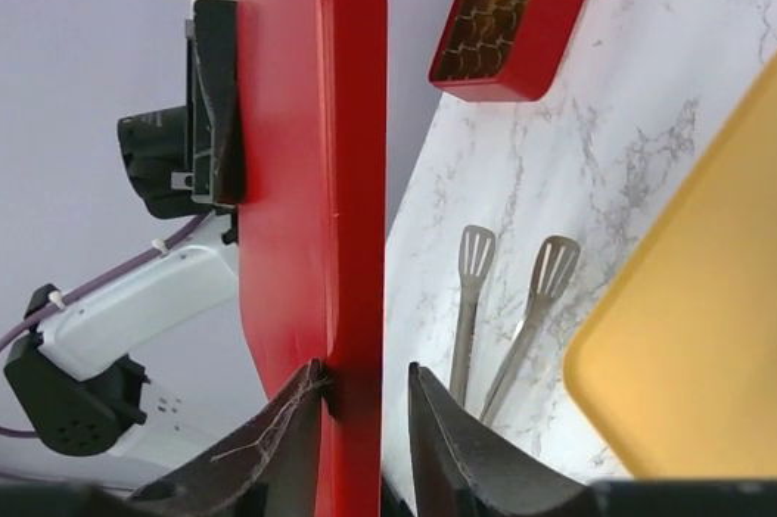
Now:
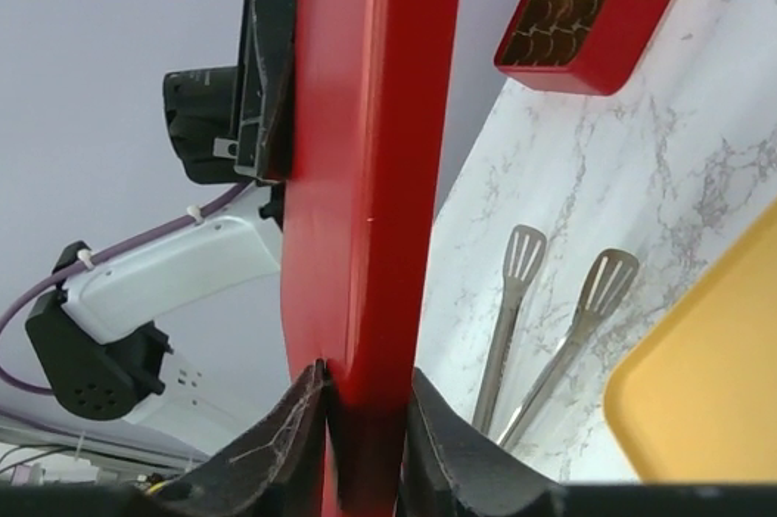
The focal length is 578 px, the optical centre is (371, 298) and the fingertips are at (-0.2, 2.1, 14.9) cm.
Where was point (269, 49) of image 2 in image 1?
[213, 87]
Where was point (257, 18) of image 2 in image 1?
[200, 60]
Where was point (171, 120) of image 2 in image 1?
[129, 162]
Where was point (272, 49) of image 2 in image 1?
[216, 87]
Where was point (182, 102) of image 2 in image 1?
[137, 145]
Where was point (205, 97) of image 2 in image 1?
[159, 138]
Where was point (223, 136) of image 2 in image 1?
[178, 170]
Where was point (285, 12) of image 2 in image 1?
[226, 53]
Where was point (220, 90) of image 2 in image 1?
[172, 129]
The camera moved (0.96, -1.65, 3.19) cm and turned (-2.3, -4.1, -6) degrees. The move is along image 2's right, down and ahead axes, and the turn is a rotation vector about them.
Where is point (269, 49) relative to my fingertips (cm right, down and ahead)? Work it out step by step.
In image 1: (213, 87)
Lens distortion: small
Corrected for the turn = (213, 87) rotated by (2.3, 4.1, 6) degrees = (278, 51)
Shift in x = 278 - 269 = 9 px, too small to triangulate
Depth: about 23.0 cm
Right of the camera = (x - centre x) * depth / focal length = (269 - 371) * 23.0 / 578 = -4.1 cm
Down from the camera = (y - centre y) * depth / focal length = (49 - 298) * 23.0 / 578 = -9.9 cm
From the fingertips = (right, down, depth) - fingertips = (-4.1, -9.9, 23.0) - (-0.2, 2.1, 14.9) = (-3.9, -12.0, 8.1) cm
Between the fingers? no
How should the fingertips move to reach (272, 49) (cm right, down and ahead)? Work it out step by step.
In image 1: (216, 87)
Lens distortion: small
Corrected for the turn = (216, 87) rotated by (2.3, 4.1, 6) degrees = (281, 51)
Shift in x = 281 - 272 = 9 px, too small to triangulate
Depth: about 23.0 cm
Right of the camera = (x - centre x) * depth / focal length = (272 - 371) * 23.0 / 578 = -3.9 cm
Down from the camera = (y - centre y) * depth / focal length = (49 - 298) * 23.0 / 578 = -9.9 cm
From the fingertips = (right, down, depth) - fingertips = (-3.9, -9.9, 23.0) - (-0.2, 2.1, 14.9) = (-3.7, -12.0, 8.1) cm
Between the fingers? no
